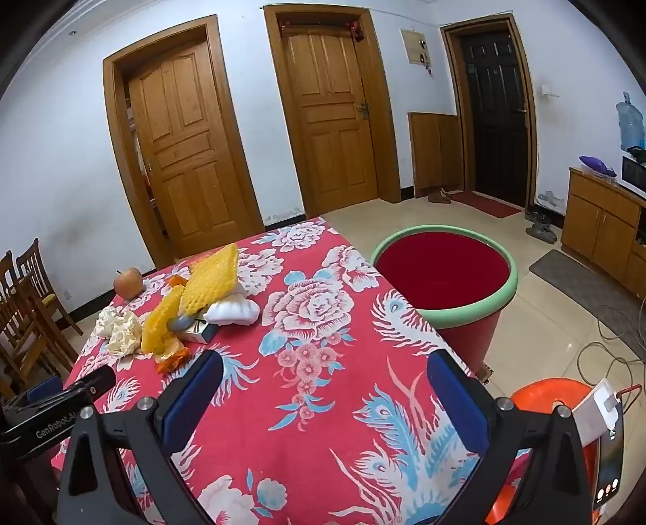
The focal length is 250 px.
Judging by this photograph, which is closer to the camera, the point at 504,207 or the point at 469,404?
the point at 469,404

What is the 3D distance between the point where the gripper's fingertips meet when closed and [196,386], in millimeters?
70

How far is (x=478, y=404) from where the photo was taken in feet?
0.20

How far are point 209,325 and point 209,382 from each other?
19.7cm

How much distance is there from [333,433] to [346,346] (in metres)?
0.09

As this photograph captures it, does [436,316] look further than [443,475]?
Yes

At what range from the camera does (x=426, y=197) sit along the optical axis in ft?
7.50

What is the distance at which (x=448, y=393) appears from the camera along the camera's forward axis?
0.08 m

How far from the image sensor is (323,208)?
2264 millimetres

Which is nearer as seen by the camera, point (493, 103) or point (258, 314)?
point (258, 314)

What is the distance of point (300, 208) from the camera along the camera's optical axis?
1.97m

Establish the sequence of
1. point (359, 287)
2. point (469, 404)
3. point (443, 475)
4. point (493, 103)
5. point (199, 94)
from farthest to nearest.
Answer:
point (493, 103), point (199, 94), point (359, 287), point (443, 475), point (469, 404)

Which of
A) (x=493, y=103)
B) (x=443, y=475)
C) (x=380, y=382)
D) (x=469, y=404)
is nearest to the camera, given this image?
(x=469, y=404)

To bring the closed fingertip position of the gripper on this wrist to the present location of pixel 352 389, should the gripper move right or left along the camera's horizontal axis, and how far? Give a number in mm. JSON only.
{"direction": "right", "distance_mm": 23}

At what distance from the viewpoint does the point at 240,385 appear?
211 millimetres

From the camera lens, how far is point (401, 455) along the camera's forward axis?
136 millimetres

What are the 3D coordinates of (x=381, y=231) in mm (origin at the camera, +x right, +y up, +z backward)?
(424, 361, -1763)

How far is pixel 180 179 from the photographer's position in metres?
1.72

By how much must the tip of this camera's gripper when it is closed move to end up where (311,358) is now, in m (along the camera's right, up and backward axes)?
(-0.013, -0.038, -0.101)

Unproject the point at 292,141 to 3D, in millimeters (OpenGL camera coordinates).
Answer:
(-243, 1067, -1671)

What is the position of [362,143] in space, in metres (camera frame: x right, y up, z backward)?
(0.375, 1.324, -2.120)

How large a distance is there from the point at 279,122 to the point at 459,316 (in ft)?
6.09

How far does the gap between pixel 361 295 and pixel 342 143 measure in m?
2.17

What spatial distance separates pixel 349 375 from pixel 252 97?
75.99 inches

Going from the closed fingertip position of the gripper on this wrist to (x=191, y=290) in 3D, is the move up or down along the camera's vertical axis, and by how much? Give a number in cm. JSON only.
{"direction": "up", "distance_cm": 2.5}

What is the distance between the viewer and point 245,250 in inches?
18.95

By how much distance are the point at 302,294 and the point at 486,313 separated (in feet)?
0.77
